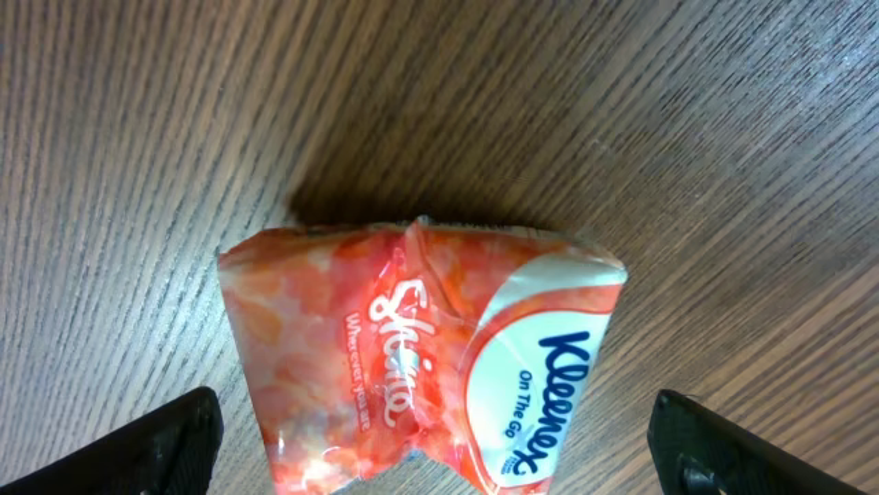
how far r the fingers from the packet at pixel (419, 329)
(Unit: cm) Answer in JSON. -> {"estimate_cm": 2.2}
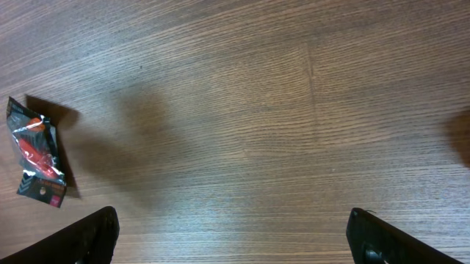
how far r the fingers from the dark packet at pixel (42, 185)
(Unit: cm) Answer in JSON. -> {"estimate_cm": 35.4}
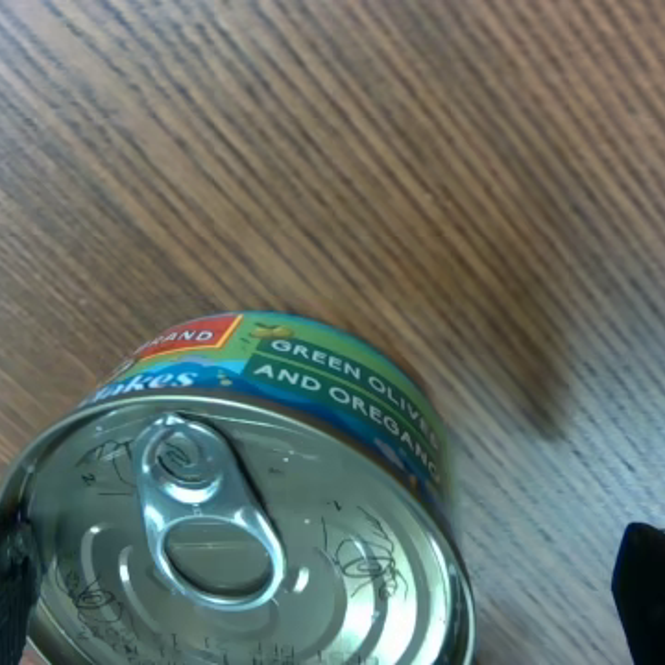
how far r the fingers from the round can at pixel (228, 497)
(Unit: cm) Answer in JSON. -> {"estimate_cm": 1.8}
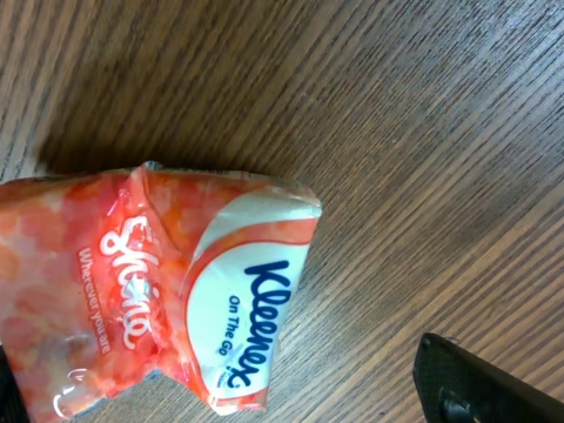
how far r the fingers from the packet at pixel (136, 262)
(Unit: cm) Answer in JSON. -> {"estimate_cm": 3.4}
